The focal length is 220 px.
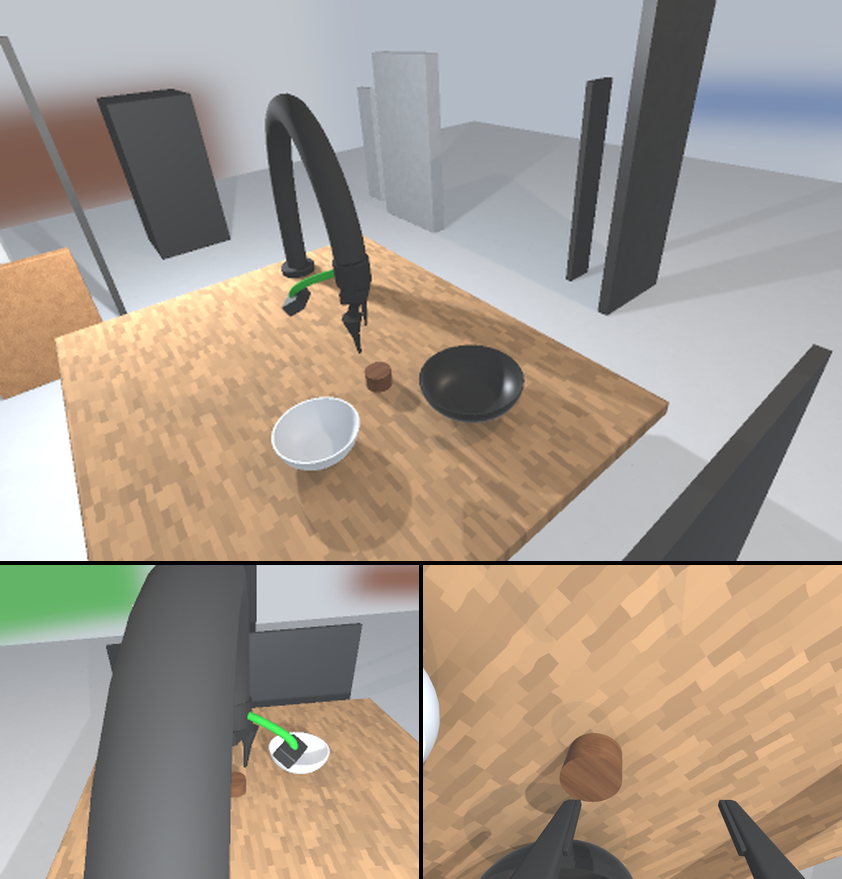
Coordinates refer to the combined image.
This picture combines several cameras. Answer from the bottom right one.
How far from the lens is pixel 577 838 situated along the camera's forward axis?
0.258 metres

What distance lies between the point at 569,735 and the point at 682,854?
221 millimetres

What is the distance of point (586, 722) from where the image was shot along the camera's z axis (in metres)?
0.180

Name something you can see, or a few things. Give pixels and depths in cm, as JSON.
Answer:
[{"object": "cylinder", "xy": [592, 768], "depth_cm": 16.4}]

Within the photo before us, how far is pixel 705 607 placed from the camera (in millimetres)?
141

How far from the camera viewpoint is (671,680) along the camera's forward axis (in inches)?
6.47

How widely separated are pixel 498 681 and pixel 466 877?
0.976ft

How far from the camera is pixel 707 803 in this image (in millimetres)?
235

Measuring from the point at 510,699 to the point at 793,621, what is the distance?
0.211 m

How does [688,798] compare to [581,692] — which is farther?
[688,798]

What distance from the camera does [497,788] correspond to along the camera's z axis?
213 mm

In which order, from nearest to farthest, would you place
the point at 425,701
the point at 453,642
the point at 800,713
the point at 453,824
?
the point at 425,701 < the point at 453,642 < the point at 800,713 < the point at 453,824

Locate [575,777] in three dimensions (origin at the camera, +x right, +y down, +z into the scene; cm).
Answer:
(-4.4, 4.3, 16.8)

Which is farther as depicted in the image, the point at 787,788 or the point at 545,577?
the point at 787,788

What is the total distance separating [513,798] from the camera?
22.1cm

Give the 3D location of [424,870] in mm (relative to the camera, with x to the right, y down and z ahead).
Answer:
(-267, 192, 280)

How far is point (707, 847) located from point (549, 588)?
317 mm

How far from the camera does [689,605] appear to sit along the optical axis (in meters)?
0.140
